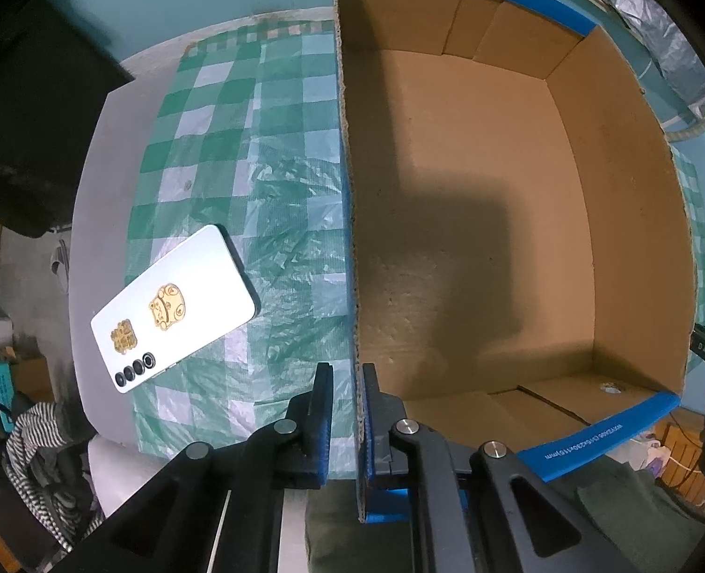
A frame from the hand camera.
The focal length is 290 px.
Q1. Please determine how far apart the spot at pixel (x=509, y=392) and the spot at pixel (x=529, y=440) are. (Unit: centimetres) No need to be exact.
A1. 8cm

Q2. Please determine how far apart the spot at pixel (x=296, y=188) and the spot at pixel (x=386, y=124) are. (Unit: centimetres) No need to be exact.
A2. 8cm

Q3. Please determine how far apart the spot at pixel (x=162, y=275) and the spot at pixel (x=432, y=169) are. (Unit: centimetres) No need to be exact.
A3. 21cm

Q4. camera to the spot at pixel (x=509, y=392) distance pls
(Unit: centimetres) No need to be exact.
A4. 18cm

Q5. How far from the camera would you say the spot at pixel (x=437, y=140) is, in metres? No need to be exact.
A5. 0.19m

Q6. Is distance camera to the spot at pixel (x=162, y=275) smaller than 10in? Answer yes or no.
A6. yes

